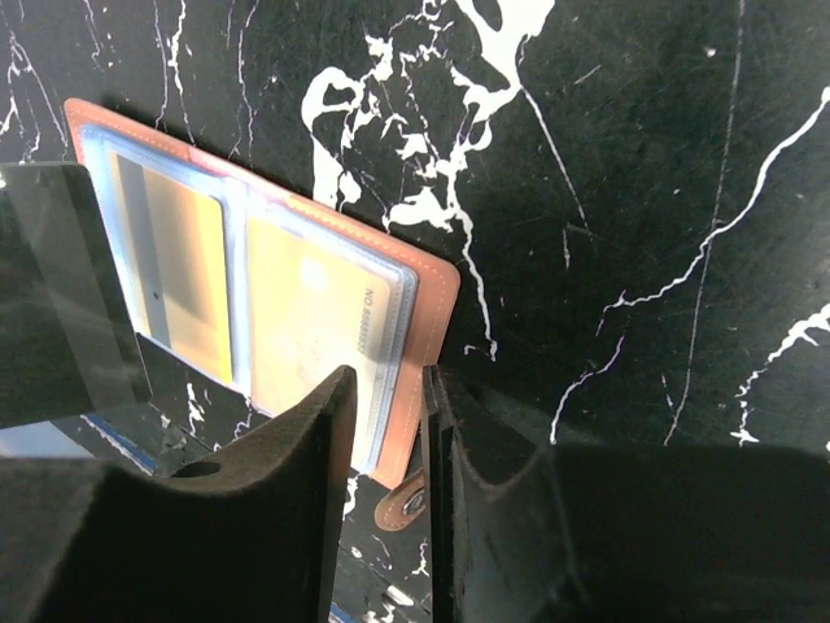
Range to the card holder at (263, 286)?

~17.2 cm

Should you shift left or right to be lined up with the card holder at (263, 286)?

left

